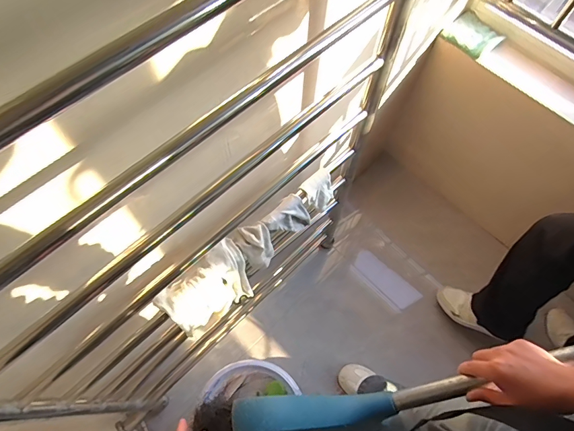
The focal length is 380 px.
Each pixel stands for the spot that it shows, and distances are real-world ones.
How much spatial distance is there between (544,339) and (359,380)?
2.280 ft

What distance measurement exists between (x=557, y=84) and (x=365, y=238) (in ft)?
4.228

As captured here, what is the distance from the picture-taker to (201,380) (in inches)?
48.08

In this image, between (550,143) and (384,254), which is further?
(384,254)

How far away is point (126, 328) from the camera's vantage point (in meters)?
0.871

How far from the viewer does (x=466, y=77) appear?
1.106 meters

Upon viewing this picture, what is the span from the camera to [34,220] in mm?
462

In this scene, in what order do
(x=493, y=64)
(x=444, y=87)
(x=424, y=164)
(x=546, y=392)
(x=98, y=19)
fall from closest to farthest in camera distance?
(x=546, y=392), (x=98, y=19), (x=493, y=64), (x=444, y=87), (x=424, y=164)

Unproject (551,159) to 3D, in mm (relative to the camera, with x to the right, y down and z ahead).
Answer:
(753, -158, 1092)

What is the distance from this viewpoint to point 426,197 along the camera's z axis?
1566mm

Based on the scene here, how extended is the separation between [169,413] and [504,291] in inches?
41.65

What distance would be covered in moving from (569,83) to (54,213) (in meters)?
1.208

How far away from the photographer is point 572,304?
1292 mm

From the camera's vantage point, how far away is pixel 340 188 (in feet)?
3.393

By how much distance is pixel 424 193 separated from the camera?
1.568m

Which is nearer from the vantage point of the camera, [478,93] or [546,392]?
[546,392]

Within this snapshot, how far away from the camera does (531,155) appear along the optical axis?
1.136 meters

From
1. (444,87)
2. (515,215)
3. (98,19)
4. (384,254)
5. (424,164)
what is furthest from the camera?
(384,254)

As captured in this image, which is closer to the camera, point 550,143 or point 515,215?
point 550,143

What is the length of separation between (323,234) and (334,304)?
0.260m

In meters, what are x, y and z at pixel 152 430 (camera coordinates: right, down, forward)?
(-0.407, 0.651, 1.163)

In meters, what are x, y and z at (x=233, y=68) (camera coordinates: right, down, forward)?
(-0.078, -0.215, 0.561)

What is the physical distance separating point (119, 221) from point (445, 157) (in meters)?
1.159
